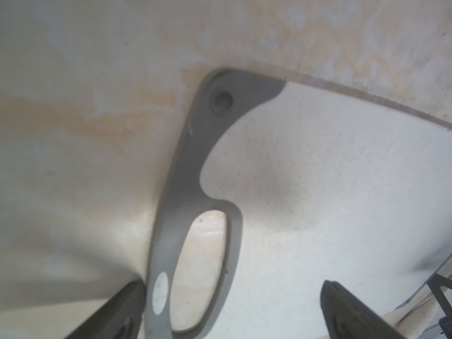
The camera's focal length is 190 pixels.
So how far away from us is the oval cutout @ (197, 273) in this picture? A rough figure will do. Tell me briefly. Roughly 4 inches.
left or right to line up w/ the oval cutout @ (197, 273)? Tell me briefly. left
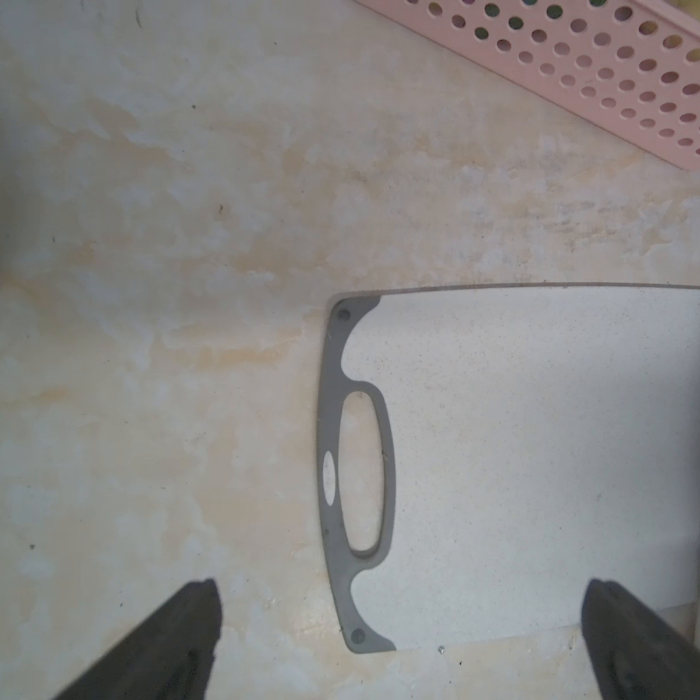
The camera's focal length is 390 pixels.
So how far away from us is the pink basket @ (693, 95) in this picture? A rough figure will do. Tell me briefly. Roughly 8 inches.
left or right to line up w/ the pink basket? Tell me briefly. right
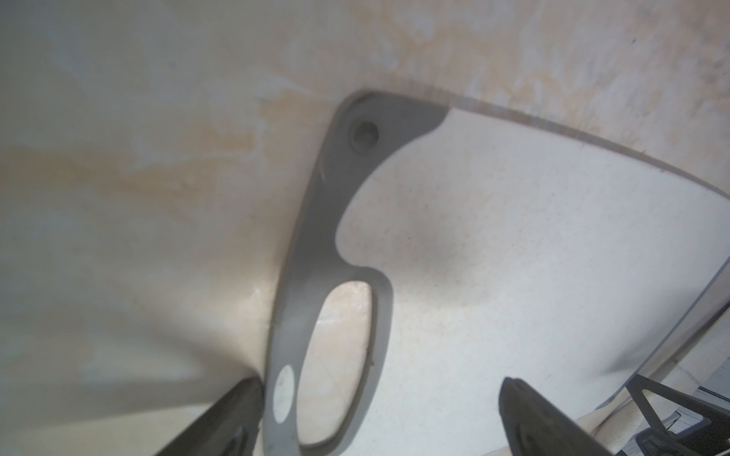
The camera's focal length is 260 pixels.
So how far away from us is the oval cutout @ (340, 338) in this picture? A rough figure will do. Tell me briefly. Roughly 4 inches.
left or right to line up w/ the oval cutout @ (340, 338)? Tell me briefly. left
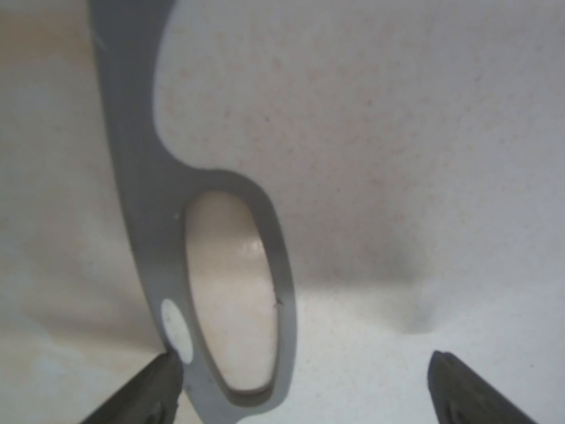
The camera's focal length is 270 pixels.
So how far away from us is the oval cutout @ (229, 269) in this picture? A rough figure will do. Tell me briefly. Roughly 3 inches.
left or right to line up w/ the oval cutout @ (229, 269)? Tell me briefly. left
